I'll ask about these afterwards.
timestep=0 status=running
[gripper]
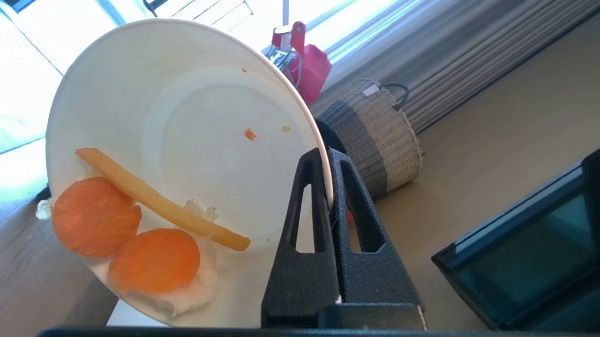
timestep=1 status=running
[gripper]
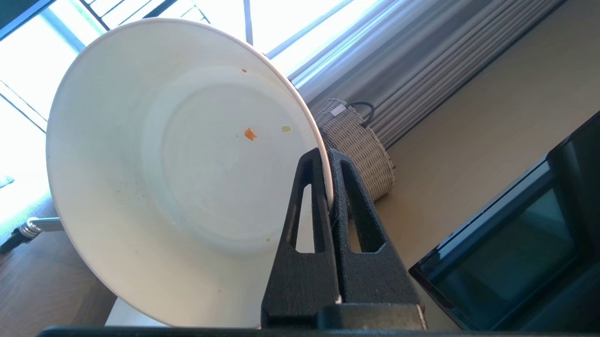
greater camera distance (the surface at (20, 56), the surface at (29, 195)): surface at (20, 56)
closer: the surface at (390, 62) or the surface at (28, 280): surface at (28, 280)
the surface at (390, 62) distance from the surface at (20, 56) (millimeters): 1712
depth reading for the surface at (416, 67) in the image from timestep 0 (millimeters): 1182
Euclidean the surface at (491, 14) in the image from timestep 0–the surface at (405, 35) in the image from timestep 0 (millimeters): 335
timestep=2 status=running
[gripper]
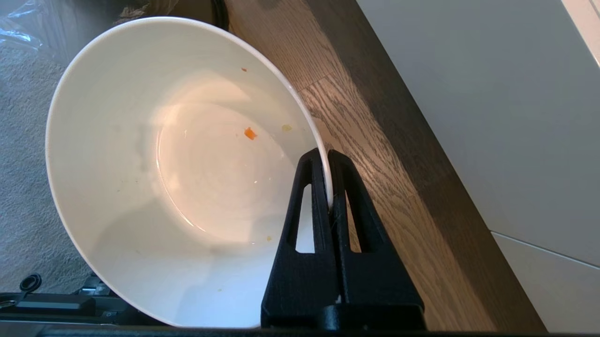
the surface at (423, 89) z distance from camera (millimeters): 491
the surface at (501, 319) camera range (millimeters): 648
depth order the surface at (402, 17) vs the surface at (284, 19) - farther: surface at (284, 19)
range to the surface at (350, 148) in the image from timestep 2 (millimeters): 642
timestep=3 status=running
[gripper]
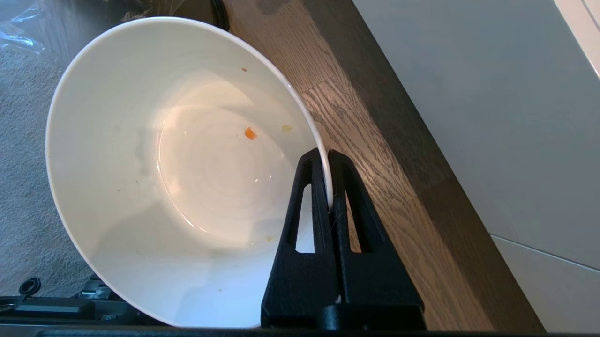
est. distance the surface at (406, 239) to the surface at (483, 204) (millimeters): 187
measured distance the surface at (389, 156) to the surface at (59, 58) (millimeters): 729
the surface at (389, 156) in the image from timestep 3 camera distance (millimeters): 645
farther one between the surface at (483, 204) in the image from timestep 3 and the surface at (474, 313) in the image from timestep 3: surface at (474, 313) in the image from timestep 3
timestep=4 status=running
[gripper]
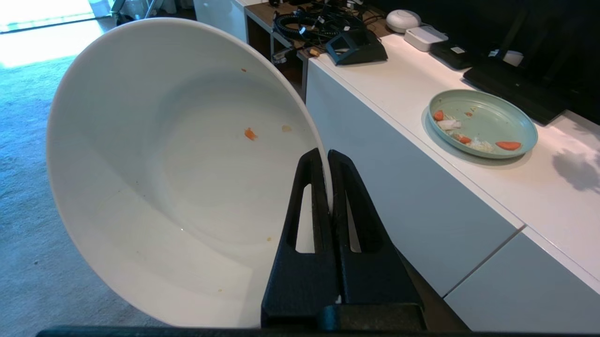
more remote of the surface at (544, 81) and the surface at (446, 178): surface at (544, 81)
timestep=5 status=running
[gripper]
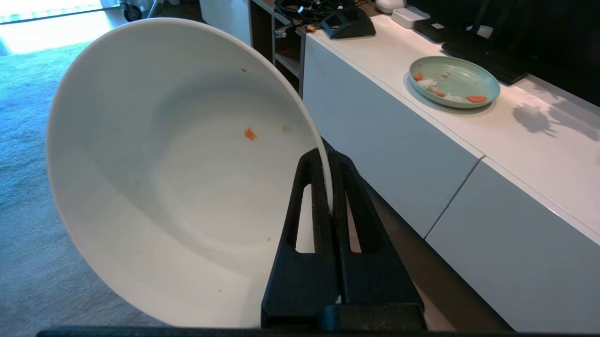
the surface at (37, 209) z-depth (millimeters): 908
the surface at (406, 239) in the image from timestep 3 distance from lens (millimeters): 644
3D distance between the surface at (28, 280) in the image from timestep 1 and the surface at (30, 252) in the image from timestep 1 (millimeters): 119
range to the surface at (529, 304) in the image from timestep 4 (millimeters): 477
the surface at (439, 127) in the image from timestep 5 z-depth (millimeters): 605
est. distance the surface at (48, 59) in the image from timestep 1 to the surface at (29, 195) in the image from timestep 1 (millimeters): 737
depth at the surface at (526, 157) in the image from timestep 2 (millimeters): 351
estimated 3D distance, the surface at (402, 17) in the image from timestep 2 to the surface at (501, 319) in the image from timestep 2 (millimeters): 653
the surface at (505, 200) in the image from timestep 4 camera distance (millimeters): 477
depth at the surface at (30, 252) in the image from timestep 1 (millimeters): 991
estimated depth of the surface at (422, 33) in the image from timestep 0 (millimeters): 1169
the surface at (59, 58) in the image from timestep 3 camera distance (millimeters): 634
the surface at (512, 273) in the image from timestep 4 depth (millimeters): 482
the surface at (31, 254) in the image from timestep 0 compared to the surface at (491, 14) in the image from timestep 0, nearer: surface at (31, 254) in the image from timestep 0
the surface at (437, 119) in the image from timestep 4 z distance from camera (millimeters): 606
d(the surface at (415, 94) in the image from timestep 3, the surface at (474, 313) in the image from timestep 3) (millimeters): 491
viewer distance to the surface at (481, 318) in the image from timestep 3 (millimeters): 645
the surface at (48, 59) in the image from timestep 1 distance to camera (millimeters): 1484
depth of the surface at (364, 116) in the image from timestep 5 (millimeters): 793
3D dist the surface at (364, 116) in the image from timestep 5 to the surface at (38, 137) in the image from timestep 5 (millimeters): 1199
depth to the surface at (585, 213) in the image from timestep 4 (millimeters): 461
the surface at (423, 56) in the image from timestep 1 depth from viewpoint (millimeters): 1249
